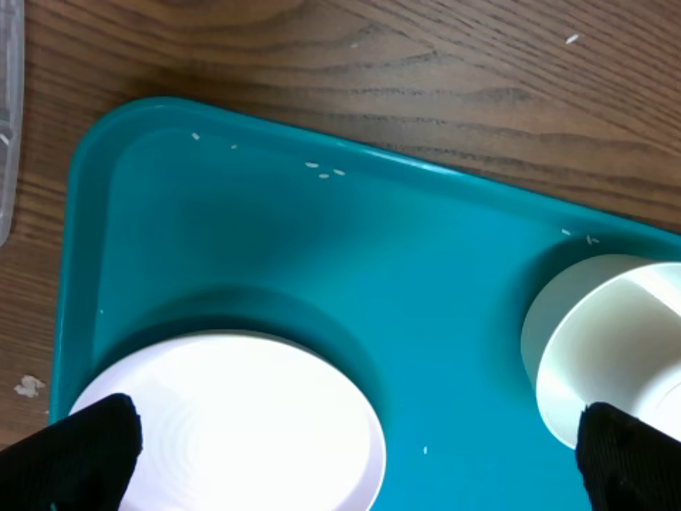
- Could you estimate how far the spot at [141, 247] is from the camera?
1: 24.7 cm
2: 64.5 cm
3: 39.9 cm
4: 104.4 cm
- 1
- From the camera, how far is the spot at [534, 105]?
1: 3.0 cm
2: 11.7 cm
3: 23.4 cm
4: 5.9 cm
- 3
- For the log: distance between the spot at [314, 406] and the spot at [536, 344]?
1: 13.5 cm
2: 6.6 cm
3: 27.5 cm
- 1
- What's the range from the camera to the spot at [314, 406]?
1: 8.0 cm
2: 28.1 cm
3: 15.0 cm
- 2
